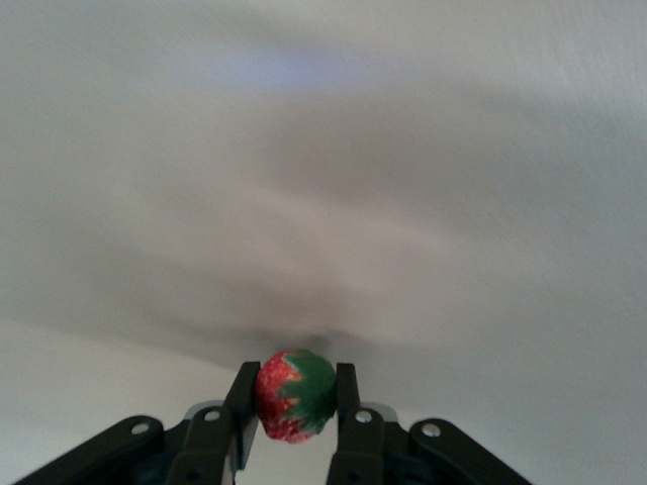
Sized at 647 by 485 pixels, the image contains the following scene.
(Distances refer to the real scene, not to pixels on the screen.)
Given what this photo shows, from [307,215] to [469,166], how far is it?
0.189ft

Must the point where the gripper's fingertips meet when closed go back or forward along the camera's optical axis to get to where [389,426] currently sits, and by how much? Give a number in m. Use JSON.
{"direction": "back", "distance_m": 0.044}

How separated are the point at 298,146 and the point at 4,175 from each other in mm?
114

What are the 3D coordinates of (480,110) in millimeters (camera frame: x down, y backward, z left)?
(-42, -121, -48)

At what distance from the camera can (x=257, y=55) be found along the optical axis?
0.395 feet

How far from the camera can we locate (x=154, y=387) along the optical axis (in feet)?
0.619

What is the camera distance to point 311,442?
194mm

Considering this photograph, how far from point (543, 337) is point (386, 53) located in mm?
123

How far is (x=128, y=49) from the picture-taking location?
12.3 cm

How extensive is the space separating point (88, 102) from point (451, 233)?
134 millimetres

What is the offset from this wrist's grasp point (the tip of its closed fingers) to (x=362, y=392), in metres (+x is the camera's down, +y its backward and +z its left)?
(0.007, -0.012, -0.027)

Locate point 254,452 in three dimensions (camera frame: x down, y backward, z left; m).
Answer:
(0.108, -0.201, 0.037)

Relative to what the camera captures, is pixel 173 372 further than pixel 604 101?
Yes

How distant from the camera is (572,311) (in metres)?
0.149

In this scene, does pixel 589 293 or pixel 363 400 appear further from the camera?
pixel 363 400

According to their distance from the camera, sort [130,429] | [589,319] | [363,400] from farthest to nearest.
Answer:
[363,400]
[589,319]
[130,429]

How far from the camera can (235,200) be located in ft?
0.467

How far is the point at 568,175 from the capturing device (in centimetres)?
12.7

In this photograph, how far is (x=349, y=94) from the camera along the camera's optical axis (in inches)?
4.84

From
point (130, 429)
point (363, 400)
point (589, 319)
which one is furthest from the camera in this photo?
point (363, 400)

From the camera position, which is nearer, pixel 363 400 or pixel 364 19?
pixel 364 19

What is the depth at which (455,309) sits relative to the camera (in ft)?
0.503

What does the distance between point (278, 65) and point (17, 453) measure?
0.844ft

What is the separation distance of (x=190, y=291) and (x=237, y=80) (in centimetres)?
8.6

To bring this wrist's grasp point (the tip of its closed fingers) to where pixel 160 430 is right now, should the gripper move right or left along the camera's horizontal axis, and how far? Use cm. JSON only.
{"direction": "left", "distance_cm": 3.7}

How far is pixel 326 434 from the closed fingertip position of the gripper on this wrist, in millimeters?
44

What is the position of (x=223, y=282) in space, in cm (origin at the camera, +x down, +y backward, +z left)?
(1.6, -15.8, 4.1)
